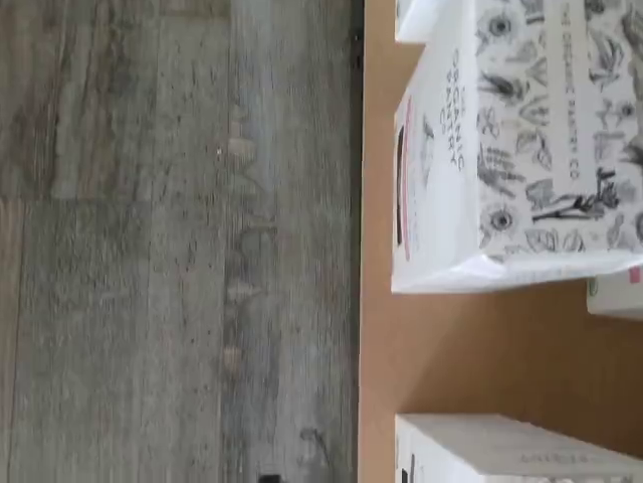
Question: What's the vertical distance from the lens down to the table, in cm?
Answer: 38.5

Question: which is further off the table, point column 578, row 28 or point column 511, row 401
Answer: point column 578, row 28

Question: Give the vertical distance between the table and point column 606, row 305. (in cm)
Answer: 2.5

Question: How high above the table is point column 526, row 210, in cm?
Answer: 18.5

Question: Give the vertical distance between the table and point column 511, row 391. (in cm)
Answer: 0.0

